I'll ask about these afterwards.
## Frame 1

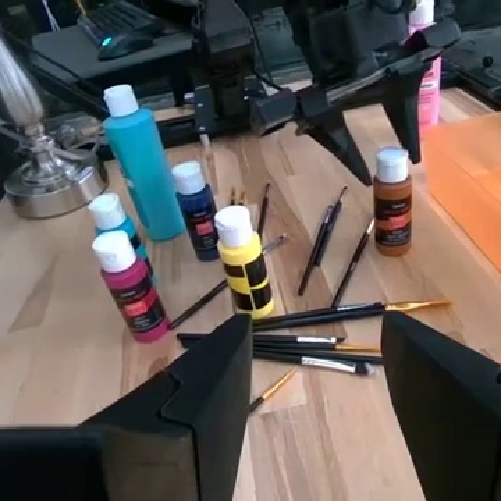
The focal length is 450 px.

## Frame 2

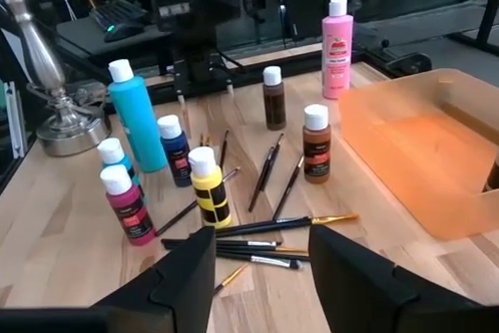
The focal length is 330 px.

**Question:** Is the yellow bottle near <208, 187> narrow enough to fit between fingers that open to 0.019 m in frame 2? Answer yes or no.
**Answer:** no

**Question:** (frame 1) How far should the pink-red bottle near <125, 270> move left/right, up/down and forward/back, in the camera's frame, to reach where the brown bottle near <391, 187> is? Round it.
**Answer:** right by 0.21 m, then up by 0.07 m, then forward by 0.04 m

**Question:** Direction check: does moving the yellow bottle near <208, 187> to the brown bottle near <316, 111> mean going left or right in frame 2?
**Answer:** right

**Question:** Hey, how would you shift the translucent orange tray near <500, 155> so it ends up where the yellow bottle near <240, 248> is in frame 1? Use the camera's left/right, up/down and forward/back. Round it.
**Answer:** left by 0.28 m, then down by 0.11 m, then back by 0.16 m

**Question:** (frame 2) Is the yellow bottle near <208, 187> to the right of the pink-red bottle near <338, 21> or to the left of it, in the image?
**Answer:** left

